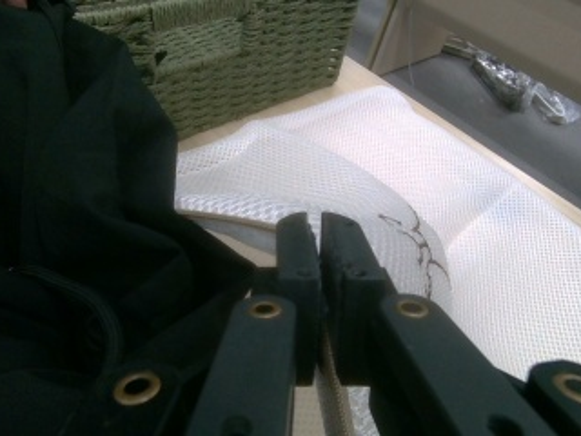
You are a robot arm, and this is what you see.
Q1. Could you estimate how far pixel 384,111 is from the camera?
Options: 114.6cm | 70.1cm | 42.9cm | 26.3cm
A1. 42.9cm

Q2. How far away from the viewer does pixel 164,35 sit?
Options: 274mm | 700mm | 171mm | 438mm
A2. 274mm

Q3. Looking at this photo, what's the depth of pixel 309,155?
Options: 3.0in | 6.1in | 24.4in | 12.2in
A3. 12.2in

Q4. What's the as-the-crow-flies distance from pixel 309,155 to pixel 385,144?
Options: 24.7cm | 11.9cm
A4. 11.9cm

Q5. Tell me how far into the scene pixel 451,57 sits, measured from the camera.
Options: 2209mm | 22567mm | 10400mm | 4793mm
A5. 2209mm

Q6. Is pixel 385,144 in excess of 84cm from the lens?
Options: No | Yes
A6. No

